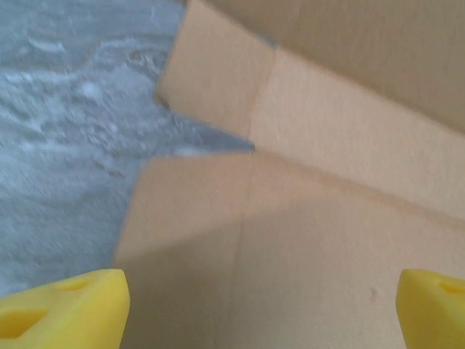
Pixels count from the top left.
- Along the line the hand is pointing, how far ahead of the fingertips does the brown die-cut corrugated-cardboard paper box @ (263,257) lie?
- The brown die-cut corrugated-cardboard paper box @ (263,257): 5 cm.
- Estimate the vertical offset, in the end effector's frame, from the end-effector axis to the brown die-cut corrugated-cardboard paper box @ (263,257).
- In the tool frame, the vertical correction needed to align with the brown die-cut corrugated-cardboard paper box @ (263,257) is 3 cm down.
